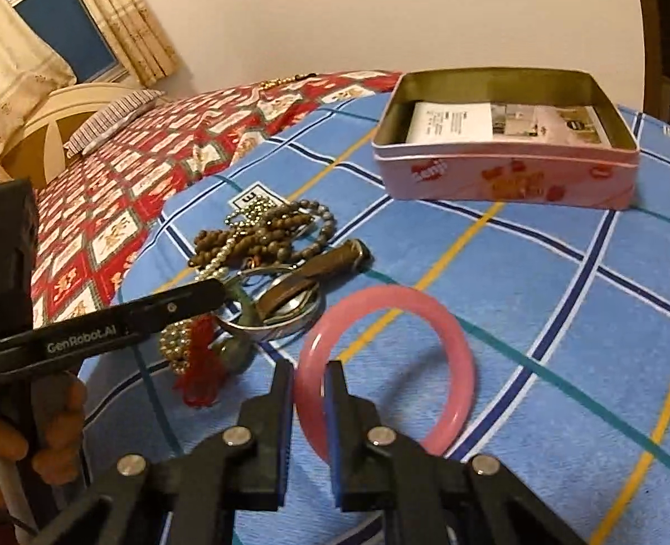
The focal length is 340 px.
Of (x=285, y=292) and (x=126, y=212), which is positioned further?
(x=126, y=212)

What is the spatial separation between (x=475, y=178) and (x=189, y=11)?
2.48 m

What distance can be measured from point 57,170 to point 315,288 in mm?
2180

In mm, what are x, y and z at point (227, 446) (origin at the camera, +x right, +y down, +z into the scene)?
(-24, 40, 69)

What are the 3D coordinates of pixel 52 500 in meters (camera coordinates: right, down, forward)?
(-0.155, 0.129, 0.108)

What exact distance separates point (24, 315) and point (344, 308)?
155 millimetres

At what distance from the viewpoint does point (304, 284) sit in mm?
206

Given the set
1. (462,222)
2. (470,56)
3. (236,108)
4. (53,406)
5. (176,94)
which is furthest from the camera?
(176,94)

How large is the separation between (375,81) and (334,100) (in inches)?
4.15

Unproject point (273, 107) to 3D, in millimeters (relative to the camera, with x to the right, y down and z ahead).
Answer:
(-94, -269, 503)

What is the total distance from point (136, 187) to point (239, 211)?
1.082 ft

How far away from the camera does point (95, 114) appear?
56.16 inches

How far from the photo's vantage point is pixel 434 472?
0.06 meters

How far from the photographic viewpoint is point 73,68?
1.37 meters

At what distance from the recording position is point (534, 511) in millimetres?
48

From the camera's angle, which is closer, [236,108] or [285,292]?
[285,292]

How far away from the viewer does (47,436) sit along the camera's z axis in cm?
11.6

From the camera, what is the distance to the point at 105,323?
0.12m

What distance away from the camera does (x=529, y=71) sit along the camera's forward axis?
0.25 meters

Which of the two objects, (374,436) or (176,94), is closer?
(374,436)

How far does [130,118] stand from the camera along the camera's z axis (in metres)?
1.43

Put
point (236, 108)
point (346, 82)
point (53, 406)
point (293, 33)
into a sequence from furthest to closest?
point (293, 33)
point (236, 108)
point (346, 82)
point (53, 406)

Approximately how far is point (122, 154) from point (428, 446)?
3.672 feet
